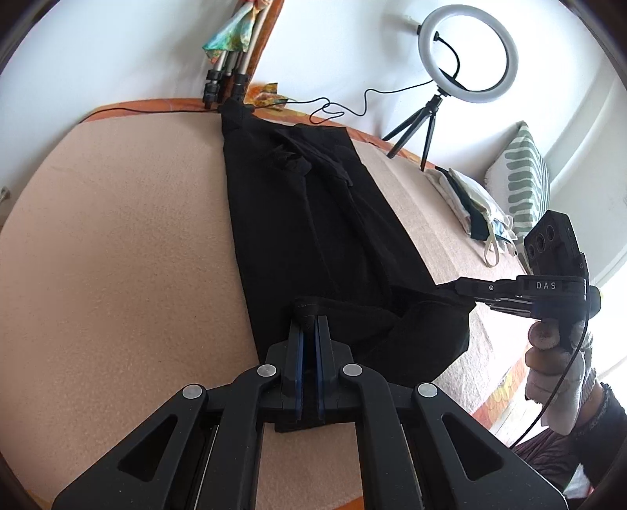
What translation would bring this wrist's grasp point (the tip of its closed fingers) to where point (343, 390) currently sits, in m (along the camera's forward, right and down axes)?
(-0.059, 0.012, 0.009)

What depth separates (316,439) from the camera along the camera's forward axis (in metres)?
0.132

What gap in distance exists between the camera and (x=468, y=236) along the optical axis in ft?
1.409

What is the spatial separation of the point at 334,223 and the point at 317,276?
3.03 inches

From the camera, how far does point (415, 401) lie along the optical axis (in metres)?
0.062

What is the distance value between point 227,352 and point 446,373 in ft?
0.696

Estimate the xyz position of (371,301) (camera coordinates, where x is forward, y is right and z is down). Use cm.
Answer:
(21.1, 5.6, 3.9)

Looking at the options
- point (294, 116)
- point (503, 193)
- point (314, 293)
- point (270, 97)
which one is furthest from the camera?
point (503, 193)

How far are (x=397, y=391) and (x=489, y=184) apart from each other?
1.037 m

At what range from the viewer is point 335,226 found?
254 mm

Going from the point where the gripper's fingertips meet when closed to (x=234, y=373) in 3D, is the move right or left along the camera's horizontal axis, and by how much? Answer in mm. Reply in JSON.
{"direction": "left", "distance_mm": 50}

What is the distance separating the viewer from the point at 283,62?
374mm

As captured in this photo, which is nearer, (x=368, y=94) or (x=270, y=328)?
(x=270, y=328)

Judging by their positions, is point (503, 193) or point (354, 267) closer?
point (354, 267)

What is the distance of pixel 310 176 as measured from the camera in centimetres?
29.3

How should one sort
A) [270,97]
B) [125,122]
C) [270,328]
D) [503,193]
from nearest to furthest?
[270,328], [125,122], [270,97], [503,193]

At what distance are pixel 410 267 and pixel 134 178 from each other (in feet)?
1.096

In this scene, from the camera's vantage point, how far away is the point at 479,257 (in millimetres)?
397

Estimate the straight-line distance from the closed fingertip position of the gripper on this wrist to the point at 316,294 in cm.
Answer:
6.4

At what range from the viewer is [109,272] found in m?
0.146

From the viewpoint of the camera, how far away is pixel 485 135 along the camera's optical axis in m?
0.632

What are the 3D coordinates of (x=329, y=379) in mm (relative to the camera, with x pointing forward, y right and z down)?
(75, 7, 41)

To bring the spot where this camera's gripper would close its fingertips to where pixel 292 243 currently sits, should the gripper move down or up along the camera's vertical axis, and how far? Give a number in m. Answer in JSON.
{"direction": "up", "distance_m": 0.048}

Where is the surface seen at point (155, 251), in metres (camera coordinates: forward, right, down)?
(0.173, -0.129, -0.006)

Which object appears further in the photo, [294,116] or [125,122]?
[294,116]

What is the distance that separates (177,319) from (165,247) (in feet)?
0.218

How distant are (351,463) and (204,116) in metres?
0.491
